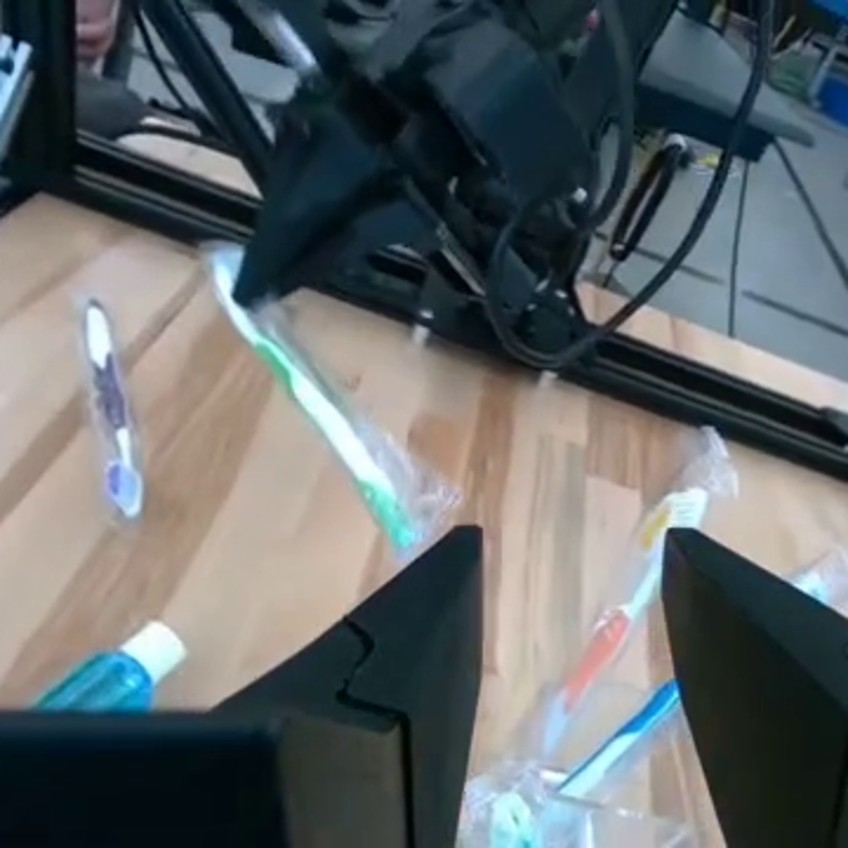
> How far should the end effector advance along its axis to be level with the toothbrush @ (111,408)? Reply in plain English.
About 32.0 cm.
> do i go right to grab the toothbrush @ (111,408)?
no
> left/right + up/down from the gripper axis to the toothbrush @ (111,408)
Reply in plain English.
Move the gripper 23.7 cm left and 8.9 cm down.
